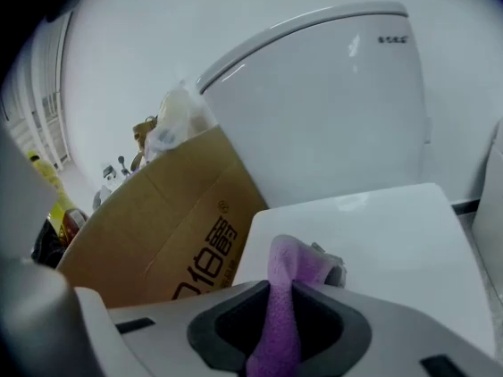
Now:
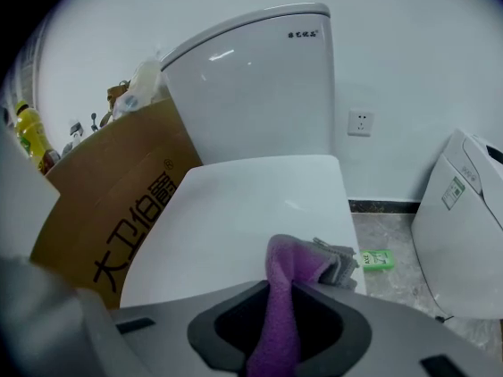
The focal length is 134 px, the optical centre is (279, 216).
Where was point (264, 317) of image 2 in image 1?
on the gripper
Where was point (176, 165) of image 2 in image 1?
[232, 207]
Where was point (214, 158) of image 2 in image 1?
[283, 196]
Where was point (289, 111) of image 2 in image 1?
[381, 133]
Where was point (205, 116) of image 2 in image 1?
[271, 147]
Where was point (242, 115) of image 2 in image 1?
[324, 142]
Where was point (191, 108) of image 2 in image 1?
[251, 139]
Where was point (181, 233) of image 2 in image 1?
hidden
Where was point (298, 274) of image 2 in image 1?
on the gripper
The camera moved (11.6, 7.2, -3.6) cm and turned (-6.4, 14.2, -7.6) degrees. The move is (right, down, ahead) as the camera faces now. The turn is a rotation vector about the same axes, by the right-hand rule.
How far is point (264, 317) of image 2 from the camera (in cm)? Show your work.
Match in image 1: it moves with the camera, so can't triangulate
Estimated depth ≈ 8.9 cm
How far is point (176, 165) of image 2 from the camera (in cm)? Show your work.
Match in image 1: (232, 207)
Lens distortion: too large to triangulate
Estimated depth ≈ 35.3 cm
